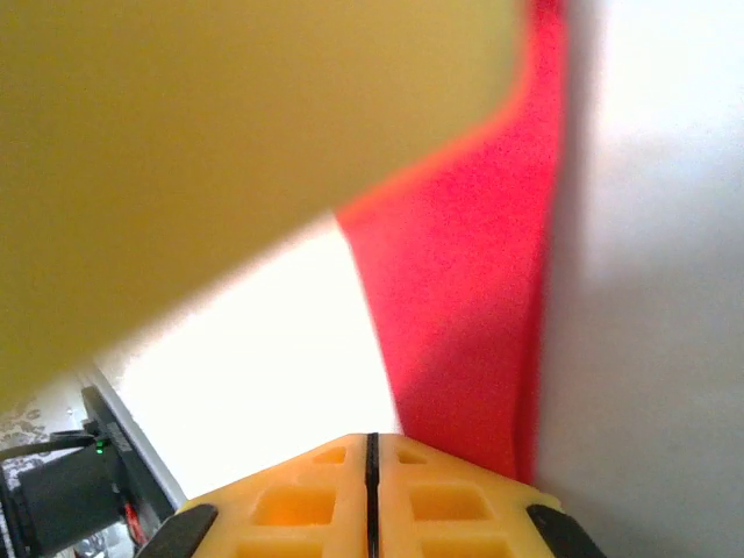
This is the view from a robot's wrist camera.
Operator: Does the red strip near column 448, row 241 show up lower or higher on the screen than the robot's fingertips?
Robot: Higher.
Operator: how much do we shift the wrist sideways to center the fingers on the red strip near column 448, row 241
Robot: Right: 0.5 in.
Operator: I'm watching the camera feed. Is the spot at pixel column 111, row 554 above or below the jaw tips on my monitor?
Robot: Below.
